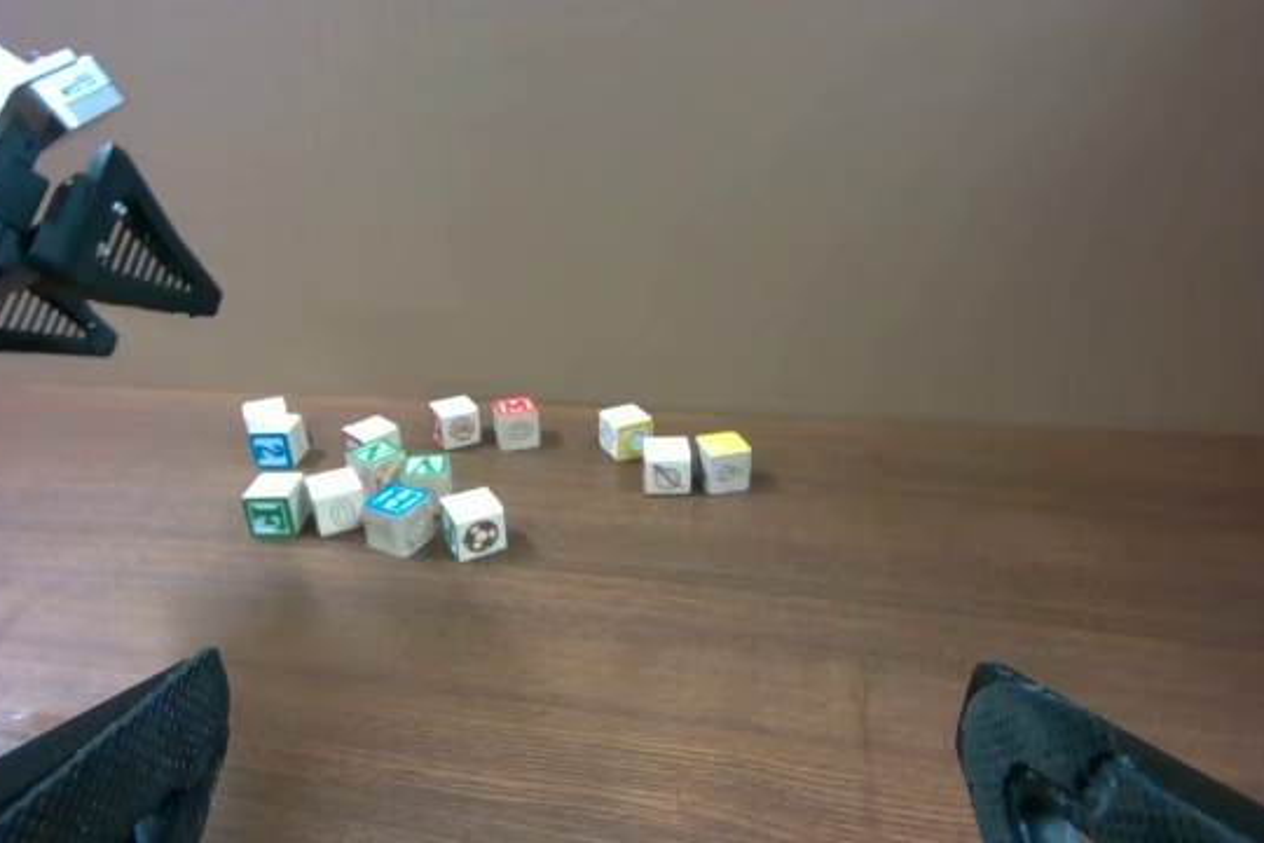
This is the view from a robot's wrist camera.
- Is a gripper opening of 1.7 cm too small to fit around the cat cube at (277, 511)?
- yes
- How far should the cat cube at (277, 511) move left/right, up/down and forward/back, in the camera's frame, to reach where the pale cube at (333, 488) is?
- right by 3.4 cm, then up by 1.4 cm, then forward by 0.2 cm
